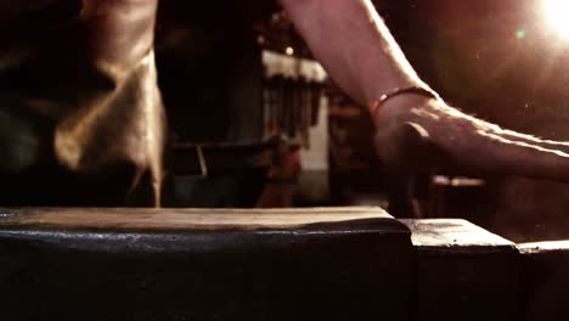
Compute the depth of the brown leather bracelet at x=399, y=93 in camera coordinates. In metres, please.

approx. 0.777 m

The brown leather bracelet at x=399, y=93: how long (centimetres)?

approx. 6.3 cm

